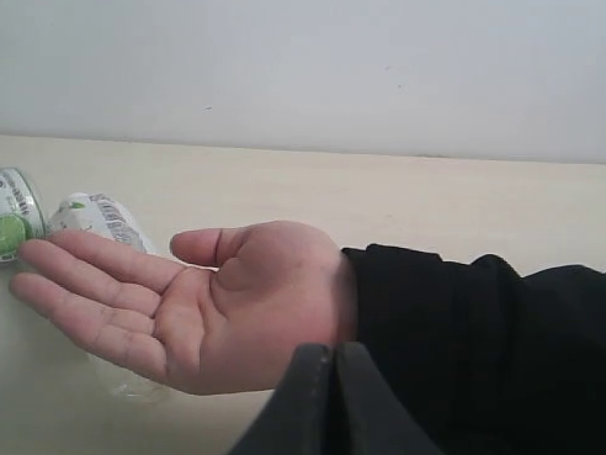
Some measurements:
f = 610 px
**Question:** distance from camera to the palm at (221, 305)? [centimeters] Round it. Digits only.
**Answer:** 27

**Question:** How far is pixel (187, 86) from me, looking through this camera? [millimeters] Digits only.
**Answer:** 672

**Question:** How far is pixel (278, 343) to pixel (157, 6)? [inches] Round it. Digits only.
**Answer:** 19

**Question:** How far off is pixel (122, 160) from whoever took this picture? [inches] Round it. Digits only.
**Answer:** 26

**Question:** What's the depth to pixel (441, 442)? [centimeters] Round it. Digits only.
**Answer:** 25

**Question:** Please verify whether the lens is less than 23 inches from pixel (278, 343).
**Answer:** Yes.

